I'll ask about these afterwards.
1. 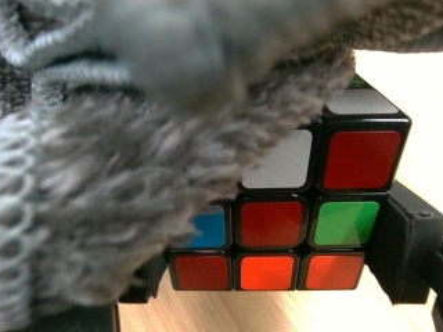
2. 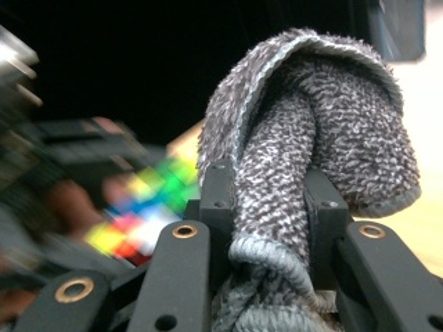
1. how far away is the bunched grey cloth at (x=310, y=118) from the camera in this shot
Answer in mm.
93 mm.
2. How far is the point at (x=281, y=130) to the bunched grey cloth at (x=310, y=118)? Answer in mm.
12 mm.
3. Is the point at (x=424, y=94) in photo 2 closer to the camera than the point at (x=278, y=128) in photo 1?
No.
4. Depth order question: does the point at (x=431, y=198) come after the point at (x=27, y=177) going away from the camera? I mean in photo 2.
Yes.
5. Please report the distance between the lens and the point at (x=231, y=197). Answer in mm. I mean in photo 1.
75 mm.
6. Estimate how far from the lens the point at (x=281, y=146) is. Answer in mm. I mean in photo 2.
86 mm.
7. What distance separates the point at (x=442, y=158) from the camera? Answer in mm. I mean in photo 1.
197 mm.
